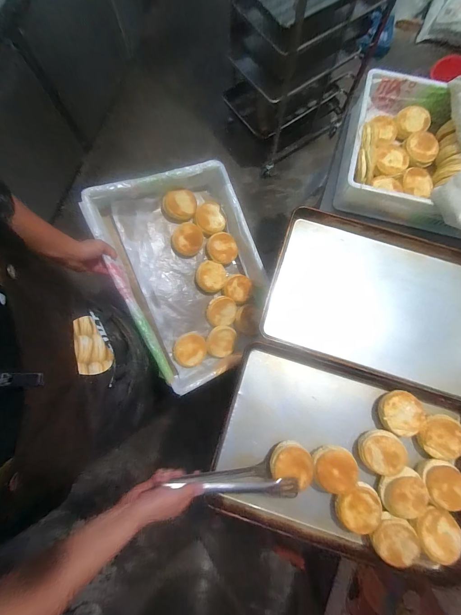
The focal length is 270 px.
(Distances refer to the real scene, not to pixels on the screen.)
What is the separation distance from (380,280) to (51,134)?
5.896 feet

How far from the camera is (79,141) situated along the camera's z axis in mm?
1582

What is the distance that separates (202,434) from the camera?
1560 mm

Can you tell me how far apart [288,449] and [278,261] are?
47.6 cm

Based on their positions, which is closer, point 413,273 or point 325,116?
point 413,273

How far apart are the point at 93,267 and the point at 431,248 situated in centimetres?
92.9

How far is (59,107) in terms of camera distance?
4.799 feet

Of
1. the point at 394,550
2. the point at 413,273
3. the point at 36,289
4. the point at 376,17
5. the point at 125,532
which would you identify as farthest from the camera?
the point at 376,17

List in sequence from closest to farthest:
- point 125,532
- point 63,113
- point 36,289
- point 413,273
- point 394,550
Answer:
point 36,289, point 125,532, point 394,550, point 413,273, point 63,113

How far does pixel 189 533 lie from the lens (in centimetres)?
141.7

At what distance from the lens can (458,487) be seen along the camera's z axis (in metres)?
0.613

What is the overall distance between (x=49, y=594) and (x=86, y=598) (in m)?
1.376

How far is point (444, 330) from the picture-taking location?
751 millimetres

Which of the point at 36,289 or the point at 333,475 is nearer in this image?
the point at 36,289

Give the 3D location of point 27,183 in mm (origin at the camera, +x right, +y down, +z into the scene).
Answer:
(-1127, -690, 1488)

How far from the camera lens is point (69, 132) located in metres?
1.535

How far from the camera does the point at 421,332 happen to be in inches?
29.88

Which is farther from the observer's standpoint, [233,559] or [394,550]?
[233,559]

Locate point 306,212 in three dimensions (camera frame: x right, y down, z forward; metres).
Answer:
(0.222, -0.276, 0.782)

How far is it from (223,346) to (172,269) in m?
0.297

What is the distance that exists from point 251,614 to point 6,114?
2.572 meters

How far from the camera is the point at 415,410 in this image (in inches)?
25.70

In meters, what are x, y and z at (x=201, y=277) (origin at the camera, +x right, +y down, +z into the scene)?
(-0.092, -0.096, 0.862)
